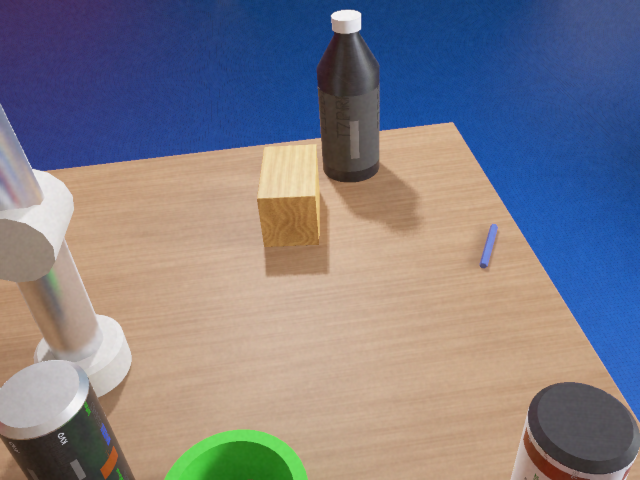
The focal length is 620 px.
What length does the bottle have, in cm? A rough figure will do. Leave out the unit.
19
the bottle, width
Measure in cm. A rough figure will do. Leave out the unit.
7
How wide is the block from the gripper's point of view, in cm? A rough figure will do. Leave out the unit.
6
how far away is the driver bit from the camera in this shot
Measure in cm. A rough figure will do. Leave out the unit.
61
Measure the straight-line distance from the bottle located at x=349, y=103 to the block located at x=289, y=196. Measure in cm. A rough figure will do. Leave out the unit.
13
